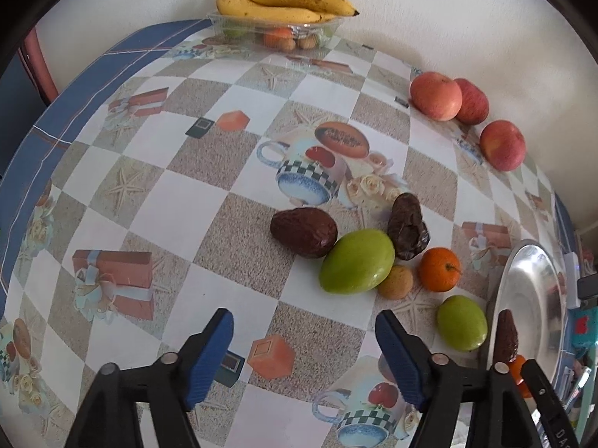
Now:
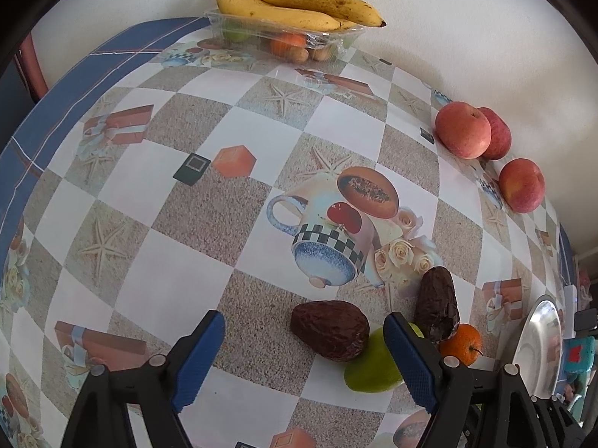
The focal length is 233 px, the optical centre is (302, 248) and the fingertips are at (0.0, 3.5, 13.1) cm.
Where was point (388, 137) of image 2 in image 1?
[362, 101]
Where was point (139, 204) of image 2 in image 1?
[156, 154]
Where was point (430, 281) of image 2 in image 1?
[398, 202]
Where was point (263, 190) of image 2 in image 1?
[254, 138]
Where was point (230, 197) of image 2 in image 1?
[229, 144]
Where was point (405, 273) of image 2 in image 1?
[376, 200]
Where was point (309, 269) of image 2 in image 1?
[289, 192]
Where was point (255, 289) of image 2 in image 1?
[245, 206]
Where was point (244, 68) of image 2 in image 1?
[242, 57]
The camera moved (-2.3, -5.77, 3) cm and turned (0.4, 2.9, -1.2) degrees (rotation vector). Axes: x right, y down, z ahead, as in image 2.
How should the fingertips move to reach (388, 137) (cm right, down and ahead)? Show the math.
Match in image 1: (362, 101)
Lens distortion: large, but it mostly cancels out here
Without the rotation = (362, 101) rotated by (-0.4, -2.9, 1.2) degrees = (352, 106)
Shift in x = 352 - 388 = -36 px
Pixels from centre = 352 - 302 = 50 px
Depth = (focal length * move right - pixels from centre * move ahead) / shift = (233 * (-2.3) - 50 * 3) / (-36) = (-535.9 - 150) / (-36) = -685.9 / (-36) = 19.1 cm
Right of the camera ≈ 8.2 cm
Down from the camera ≈ -10.5 cm
From the fingertips = (right, down, depth) - fingertips = (8.2, -10.5, 19.1) - (0.0, 3.5, 13.1) = (8.2, -14.0, 6.0) cm
Would closing now pinch that exact spot? no
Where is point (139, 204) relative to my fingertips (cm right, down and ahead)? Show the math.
Match in image 1: (156, 154)
Lens distortion: too large to triangulate
Depth by eye ≈ 13.7 cm
Right of the camera ≈ -11.9 cm
Down from the camera ≈ -3.2 cm
From the fingertips = (right, down, depth) - fingertips = (-11.9, -3.2, 13.7) - (0.0, 3.5, 13.1) = (-11.9, -6.7, 0.6) cm
Would closing now pinch that exact spot? no
